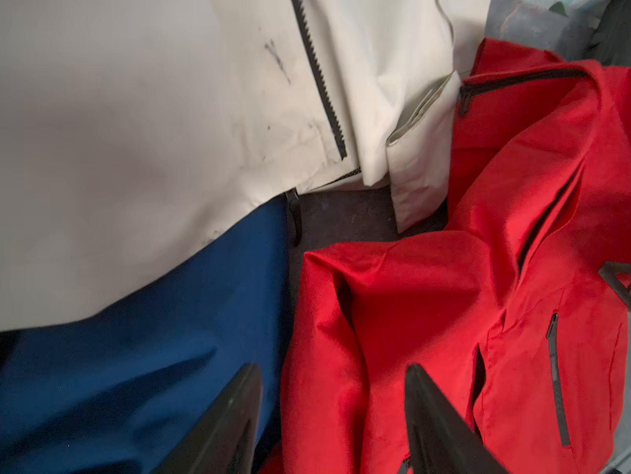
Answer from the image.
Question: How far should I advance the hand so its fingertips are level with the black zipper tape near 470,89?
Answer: 21.8 cm

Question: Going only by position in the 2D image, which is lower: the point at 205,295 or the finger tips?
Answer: The finger tips

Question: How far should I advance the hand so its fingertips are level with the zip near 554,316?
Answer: 20.2 cm

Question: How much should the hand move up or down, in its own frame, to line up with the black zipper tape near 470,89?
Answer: Up: 8.6 cm

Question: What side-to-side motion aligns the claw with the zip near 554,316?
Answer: Right: 29.8 cm

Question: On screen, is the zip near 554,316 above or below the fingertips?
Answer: Above

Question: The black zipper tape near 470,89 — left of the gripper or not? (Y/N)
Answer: N

